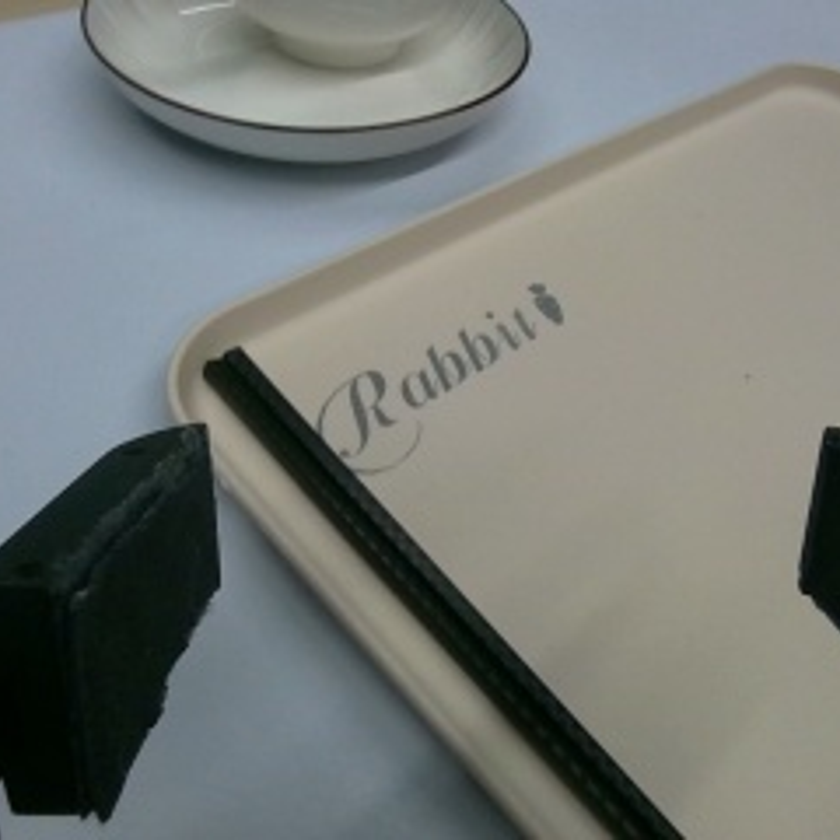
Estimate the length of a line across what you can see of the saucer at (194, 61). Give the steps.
Actual span ≈ 15.5 cm
Edges: (117, 82), (512, 82)
Span in pixels = 512 - 117 = 395 px
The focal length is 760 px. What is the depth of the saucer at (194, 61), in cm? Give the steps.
Depth = focal length * actual span / span in pixels = 760 * 15.5 / 395 = 29.8 cm
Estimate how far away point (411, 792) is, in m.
0.160
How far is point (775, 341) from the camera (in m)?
0.264
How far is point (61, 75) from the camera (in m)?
0.325
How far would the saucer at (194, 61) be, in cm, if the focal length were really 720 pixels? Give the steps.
Depth = focal length * actual span / span in pixels = 720 * 15.5 / 395 = 28.3 cm
